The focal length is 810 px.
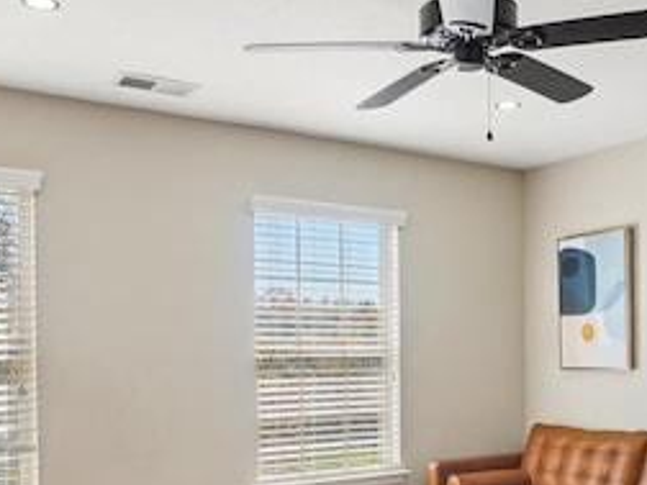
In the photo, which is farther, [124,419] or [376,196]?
[376,196]

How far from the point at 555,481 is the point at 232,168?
260 cm

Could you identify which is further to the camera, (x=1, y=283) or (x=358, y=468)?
(x=358, y=468)

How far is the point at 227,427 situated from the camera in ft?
14.4

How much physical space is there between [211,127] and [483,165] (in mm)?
1892

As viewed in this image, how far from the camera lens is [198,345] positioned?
4.38 metres

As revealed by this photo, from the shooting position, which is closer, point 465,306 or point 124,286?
point 124,286

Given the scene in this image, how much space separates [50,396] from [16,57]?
1.52 metres

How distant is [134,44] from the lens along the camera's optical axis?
11.6 ft

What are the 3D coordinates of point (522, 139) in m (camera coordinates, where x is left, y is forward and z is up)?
(-1.18, 4.83, 0.60)

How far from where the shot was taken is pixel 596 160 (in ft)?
16.6

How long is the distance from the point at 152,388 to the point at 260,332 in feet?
2.20

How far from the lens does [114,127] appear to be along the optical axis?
435cm

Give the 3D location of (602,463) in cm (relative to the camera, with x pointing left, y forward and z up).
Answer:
(-158, 437, -125)

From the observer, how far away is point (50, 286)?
408 centimetres

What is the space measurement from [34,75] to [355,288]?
203cm

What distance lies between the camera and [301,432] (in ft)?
15.2

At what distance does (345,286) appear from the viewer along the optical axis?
4.89 meters

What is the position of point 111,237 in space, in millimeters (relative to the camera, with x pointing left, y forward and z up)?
(1038, 4256, 5)

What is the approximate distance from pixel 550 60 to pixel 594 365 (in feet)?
7.05

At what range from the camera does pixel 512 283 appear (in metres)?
5.50
